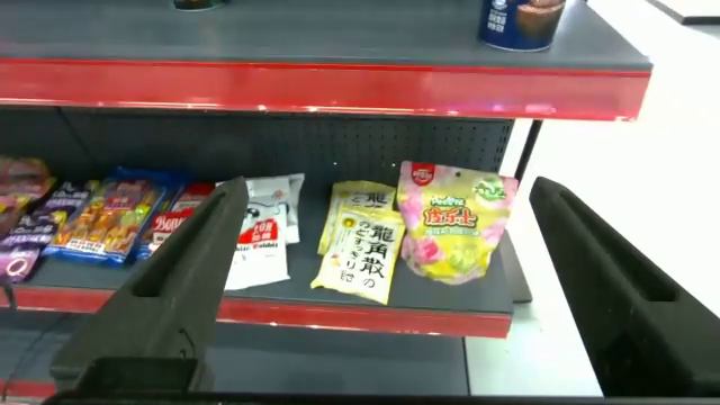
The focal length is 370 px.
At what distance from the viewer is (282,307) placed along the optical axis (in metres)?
0.624

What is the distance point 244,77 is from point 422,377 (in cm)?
86.2

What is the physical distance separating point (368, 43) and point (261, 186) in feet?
1.505

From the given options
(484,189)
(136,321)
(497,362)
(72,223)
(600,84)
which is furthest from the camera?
(497,362)

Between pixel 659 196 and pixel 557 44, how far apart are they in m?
1.676

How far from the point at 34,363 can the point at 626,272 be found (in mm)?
1312

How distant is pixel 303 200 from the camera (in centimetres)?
77.6

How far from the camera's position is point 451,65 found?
0.303m

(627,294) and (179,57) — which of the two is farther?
(179,57)

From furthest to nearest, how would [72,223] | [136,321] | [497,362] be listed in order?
[497,362] > [72,223] > [136,321]

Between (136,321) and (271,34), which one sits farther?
(271,34)

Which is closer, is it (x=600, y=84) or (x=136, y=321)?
(x=136, y=321)

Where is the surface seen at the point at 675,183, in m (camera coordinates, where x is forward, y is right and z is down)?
(1.626, 1.380, -0.086)

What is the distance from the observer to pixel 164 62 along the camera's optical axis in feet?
1.031

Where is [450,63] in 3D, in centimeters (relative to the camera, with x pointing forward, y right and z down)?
(30.3, 7.4, -11.4)

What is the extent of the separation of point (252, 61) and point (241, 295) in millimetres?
431

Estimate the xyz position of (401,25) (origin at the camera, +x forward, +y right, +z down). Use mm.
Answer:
(367, 41, -176)

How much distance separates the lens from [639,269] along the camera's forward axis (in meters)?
0.084

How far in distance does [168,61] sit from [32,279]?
1.968 ft

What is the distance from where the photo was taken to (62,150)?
0.805 metres

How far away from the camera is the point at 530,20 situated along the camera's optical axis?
0.298m

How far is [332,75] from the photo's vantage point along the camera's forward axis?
1.005 ft

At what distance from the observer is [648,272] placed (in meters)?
0.083
